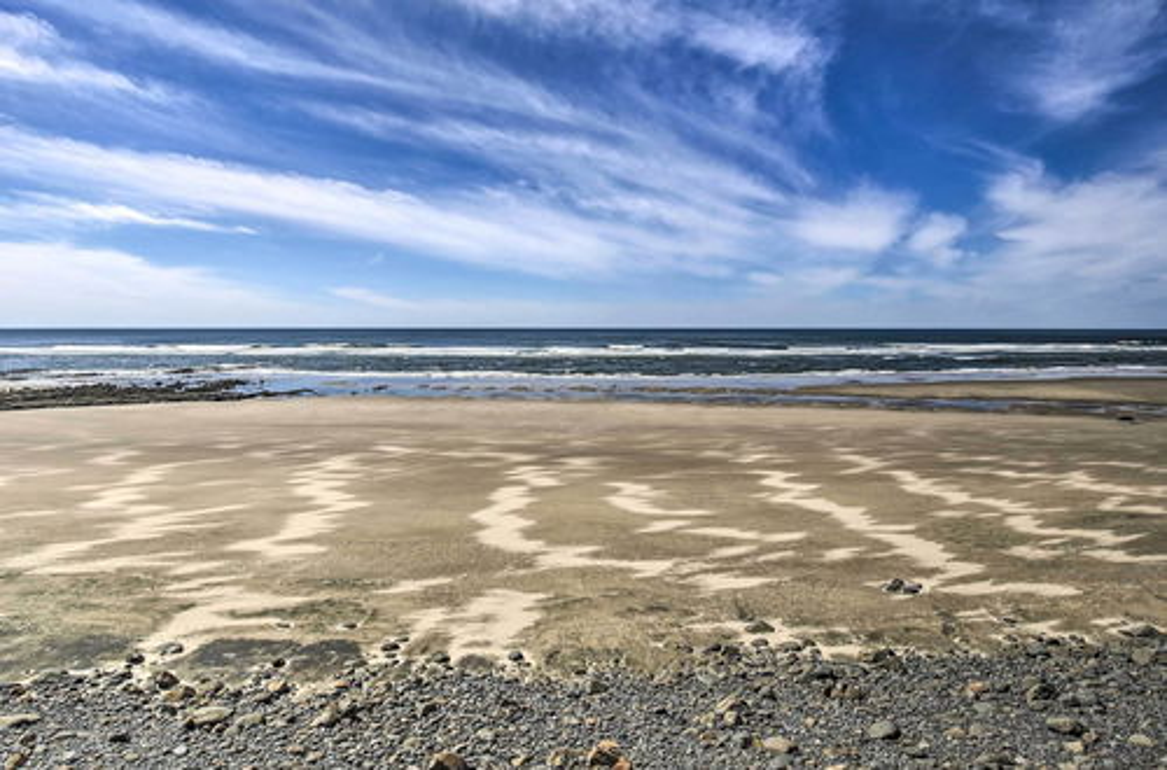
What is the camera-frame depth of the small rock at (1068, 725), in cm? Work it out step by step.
Opposite edges: (1045, 722), (1086, 729)
Physical size across the line of sight ≈ 26.1 cm
Size in the image = sqrt((1086 - 1045)^2 + (729 - 722)^2) = 42 px
Focal length ≈ 700 px
Depth = focal length * physical size / size in the image = 700 * 26.1 / 42 = 435.0 cm
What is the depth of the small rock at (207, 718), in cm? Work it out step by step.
Opposite edges: (186, 719), (233, 713)
Physical size across the line of sight ≈ 31.5 cm
Size in the image = sqrt((233 - 186)^2 + (719 - 713)^2) = 47 px
Depth = focal length * physical size / size in the image = 700 * 31.5 / 47 = 469.1 cm
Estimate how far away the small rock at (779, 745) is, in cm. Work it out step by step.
Opposite edges: (761, 743), (796, 746)
Physical size across the line of sight ≈ 21.6 cm
Size in the image = sqrt((796 - 761)^2 + (746 - 743)^2) = 35 px
Depth = focal length * physical size / size in the image = 700 * 21.6 / 35 = 432.0 cm
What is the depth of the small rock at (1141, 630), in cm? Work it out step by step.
Opposite edges: (1118, 633), (1163, 633)
Physical size across the line of sight ≈ 38.5 cm
Size in the image = 1163 - 1118 = 45 px
Depth = focal length * physical size / size in the image = 700 * 38.5 / 45 = 598.9 cm
